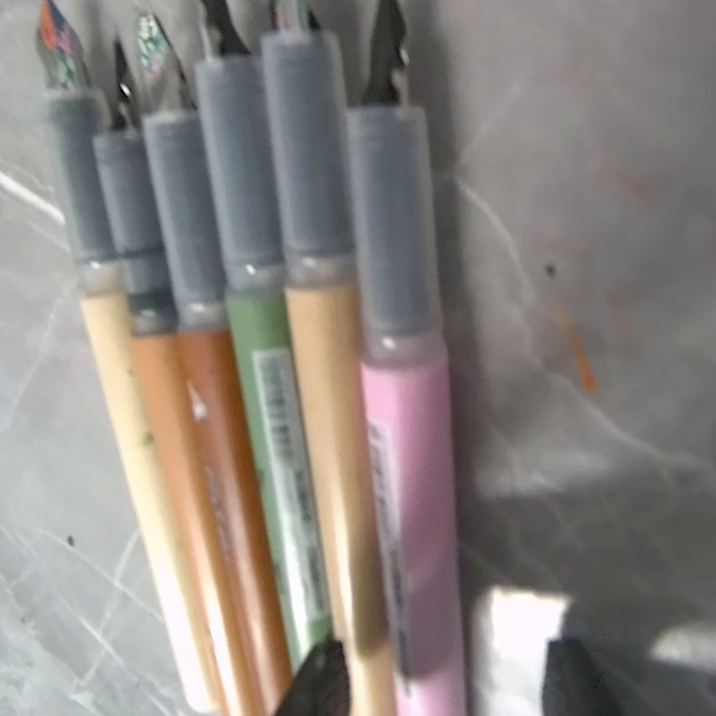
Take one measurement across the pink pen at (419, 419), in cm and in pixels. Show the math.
Real size ≈ 1.1 cm
Edges: (367, 424), (450, 417)
Size in pixels = √((450 − 367)² + (424 − 417)²) = 83 px
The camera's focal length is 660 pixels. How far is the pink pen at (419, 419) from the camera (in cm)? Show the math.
Distance = focal length × real size / size in pixels = 660 × 1.1 / 83 = 8.7 cm
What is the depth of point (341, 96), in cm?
8.6
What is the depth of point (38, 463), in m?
0.158
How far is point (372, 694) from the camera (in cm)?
10.3
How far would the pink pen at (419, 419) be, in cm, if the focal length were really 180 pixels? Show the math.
Distance = focal length × real size / size in pixels = 180 × 1.1 / 83 = 2.4 cm
